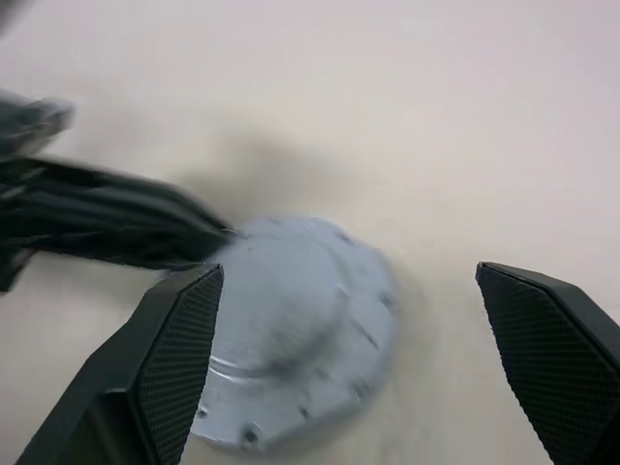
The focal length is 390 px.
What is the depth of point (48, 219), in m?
0.129
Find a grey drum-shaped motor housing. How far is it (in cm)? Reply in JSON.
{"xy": [304, 341], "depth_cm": 12.5}
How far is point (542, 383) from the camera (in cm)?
7.4
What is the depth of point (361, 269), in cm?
14.5
